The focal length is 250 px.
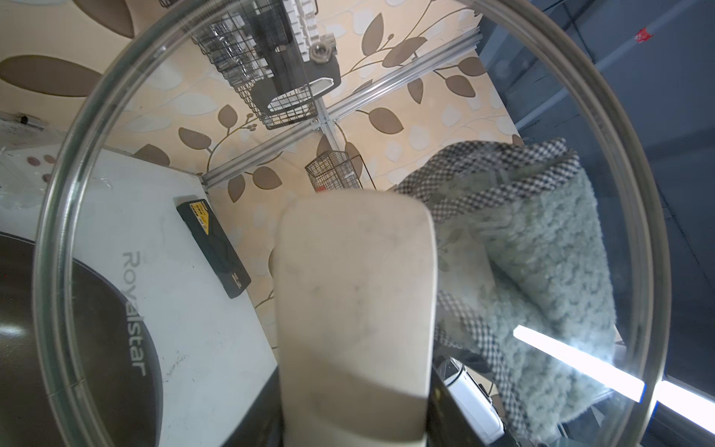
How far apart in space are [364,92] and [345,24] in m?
0.239

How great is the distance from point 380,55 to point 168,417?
2.707 ft

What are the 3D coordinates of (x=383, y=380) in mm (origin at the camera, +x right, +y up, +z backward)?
(7, -40, -68)

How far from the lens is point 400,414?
69 mm

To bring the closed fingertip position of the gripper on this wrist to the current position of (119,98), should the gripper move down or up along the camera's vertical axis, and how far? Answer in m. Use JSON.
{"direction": "up", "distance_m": 0.108}

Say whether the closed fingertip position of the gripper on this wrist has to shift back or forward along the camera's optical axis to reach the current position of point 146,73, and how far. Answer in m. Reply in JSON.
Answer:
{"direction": "forward", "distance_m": 0.030}

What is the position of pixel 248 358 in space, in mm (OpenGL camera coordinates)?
(-260, -306, -599)

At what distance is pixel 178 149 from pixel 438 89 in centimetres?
73.7

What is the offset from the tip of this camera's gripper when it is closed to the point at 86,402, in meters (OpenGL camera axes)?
(-0.131, -0.032, -0.025)

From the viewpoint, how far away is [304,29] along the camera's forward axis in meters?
0.270

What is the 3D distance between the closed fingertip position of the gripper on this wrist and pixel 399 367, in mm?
33

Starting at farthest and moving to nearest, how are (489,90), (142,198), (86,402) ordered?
(489,90) > (142,198) > (86,402)

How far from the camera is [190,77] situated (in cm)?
45.2

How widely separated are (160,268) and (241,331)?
0.782ft

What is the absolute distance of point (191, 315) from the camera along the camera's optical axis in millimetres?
498

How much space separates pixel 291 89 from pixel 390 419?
371 millimetres

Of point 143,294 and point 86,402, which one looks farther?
point 143,294

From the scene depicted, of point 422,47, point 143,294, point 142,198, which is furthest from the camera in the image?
point 422,47

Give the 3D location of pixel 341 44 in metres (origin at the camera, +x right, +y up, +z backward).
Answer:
(-0.034, 0.377, -0.562)

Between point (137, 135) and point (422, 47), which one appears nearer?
point (137, 135)

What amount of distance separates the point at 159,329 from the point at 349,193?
515mm

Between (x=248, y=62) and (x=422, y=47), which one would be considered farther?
(x=422, y=47)

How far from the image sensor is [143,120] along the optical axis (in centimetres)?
48.6

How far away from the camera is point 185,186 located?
656mm

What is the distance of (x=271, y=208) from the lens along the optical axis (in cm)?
79.4

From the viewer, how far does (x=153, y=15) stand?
0.341 metres

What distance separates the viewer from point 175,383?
16.04 inches
